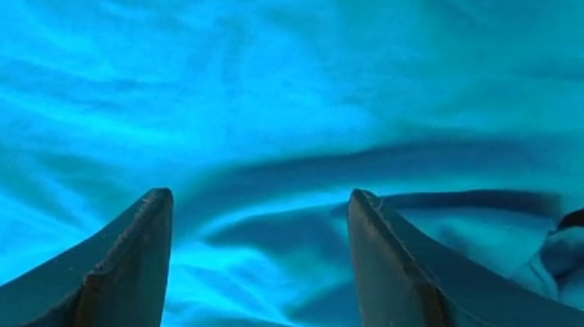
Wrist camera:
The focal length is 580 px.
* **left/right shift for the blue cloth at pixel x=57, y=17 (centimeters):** 6.5 left
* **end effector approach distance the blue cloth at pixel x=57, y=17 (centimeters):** 6.6
